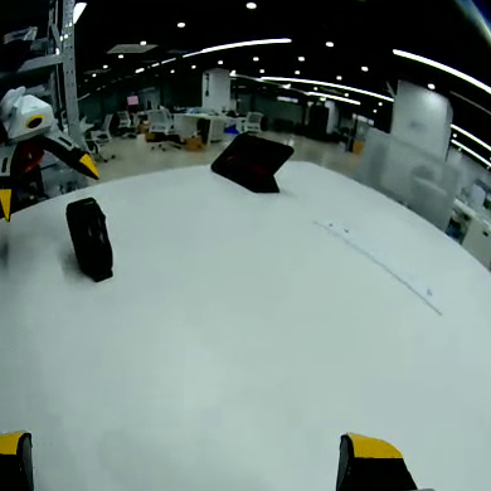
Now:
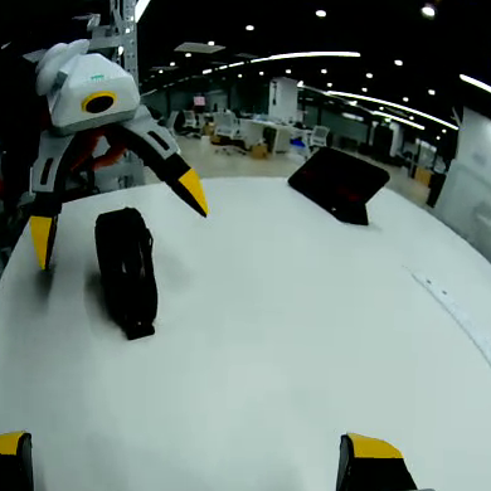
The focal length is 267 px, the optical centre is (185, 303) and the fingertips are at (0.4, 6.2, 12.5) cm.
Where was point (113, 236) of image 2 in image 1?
[82, 216]
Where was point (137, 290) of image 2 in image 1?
[100, 255]
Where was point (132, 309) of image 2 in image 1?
[97, 269]
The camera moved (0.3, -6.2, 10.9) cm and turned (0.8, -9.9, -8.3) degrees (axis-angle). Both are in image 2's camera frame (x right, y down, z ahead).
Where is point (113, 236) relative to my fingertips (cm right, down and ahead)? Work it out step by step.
In image 1: (82, 216)
Lens distortion: too large to triangulate
Depth by eye ≈ 22.0 cm
Right of the camera ≈ -6.2 cm
Down from the camera ≈ -5.9 cm
From the fingertips = (right, down, depth) - fingertips = (-6.2, -5.9, 22.0) - (0.4, 6.2, 12.5) = (-6.6, -12.1, 9.5) cm
If I closed now, would that point be between the fingertips? no
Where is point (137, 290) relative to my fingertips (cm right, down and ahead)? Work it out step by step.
In image 1: (100, 255)
Lens distortion: too large to triangulate
Depth by eye ≈ 22.1 cm
Right of the camera = (x - centre x) · depth / focal length = (137 - 185) · 22.1 / 267 = -4.0 cm
Down from the camera = (y - centre y) · depth / focal length = (290 - 303) · 22.1 / 267 = -1.1 cm
From the fingertips = (right, down, depth) - fingertips = (-4.0, -1.1, 22.1) - (0.4, 6.2, 12.5) = (-4.4, -7.3, 9.6) cm
If I closed now, would that point be between the fingertips? no
